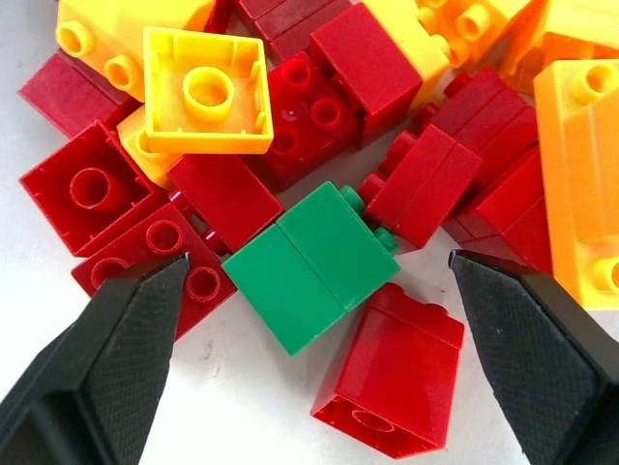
After mirroring the image horizontally, which of the two has the larger x coordinate, the yellow brick at (576,92) or the green block at (269,271)? Return JSON. Answer: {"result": "the green block"}
If you cut out the green block at (269,271) and the yellow brick at (576,92) and pasted them in a row reversing their left-to-right order, which would be leftmost, the yellow brick at (576,92) or the green block at (269,271)? Return JSON. Answer: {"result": "the yellow brick"}
